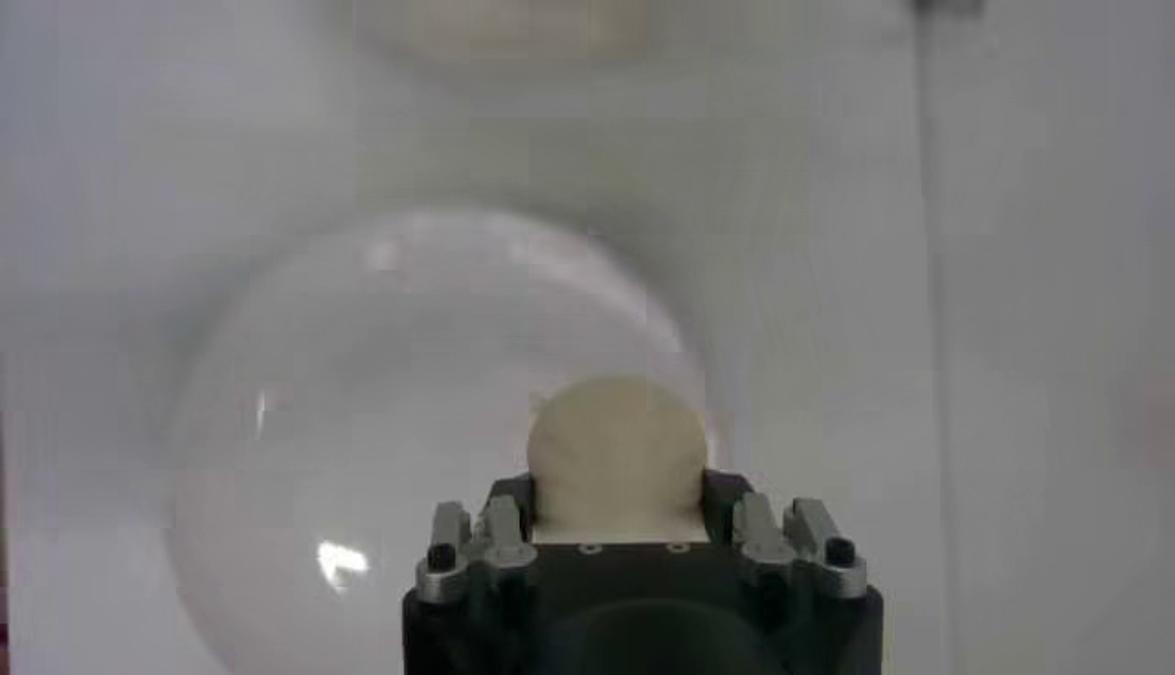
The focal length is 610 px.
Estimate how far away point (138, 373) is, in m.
0.334
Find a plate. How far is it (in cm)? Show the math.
Position in the image: (329, 459)
Edges: (184, 602), (593, 244)
Apparent size = √((593 - 184)² + (602 - 244)²) = 544 px
True size ≈ 30.5 cm
Depth = focal length × true size / apparent size = 610 × 30.5 / 544 = 34.2 cm
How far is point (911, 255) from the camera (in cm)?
44.5
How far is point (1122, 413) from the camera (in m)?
0.483
